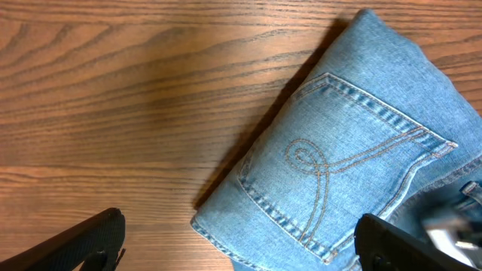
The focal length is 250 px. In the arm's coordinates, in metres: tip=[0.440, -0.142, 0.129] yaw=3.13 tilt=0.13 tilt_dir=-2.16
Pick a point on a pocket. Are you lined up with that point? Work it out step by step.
Pocket: at (335, 158)
Going straight down, the gripper lands at: (230, 122)
Offset right in the image ≈ 0.075 m
Offset up in the image ≈ -0.011 m
Image right, in the arm's axes = (cos(yaw), sin(yaw)) = (cos(3.13), sin(3.13)) = (-1.000, 0.012)
Image up, in the arm's axes = (-sin(yaw), cos(yaw)) = (-0.012, -1.000)
Move = offset right × image right + offset up × image up = 0.075 × (-1.000, 0.012) + (-0.011) × (-0.012, -1.000) = (-0.075, 0.012) m
New position = tip + move = (0.440, -0.142) + (-0.075, 0.012) = (0.365, -0.130) m
Distance to move = √((-0.075)² + 0.012²) = 0.076 m
Lined up (within 0.02 m)? 0.076 ≥ 0.02, so no
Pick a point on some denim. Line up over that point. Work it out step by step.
Denim: at (369, 142)
Going straight down, the gripper lands at: (230, 122)
Offset right in the image ≈ 0.099 m
Offset up in the image ≈ 0.001 m
Image right, in the arm's axes = (cos(yaw), sin(yaw)) = (cos(3.13), sin(3.13)) = (-1.000, 0.012)
Image up, in the arm's axes = (-sin(yaw), cos(yaw)) = (-0.012, -1.000)
Move = offset right × image right + offset up × image up = 0.099 × (-1.000, 0.012) + 0.001 × (-0.012, -1.000) = (-0.099, 0.000) m
New position = tip + move = (0.440, -0.142) + (-0.099, 0.000) = (0.341, -0.142) m
Distance to move = √((-0.099)² + 0.000²) = 0.099 m
Lined up before moving (within 0.02 m)? 0.099 ≥ 0.02, so no
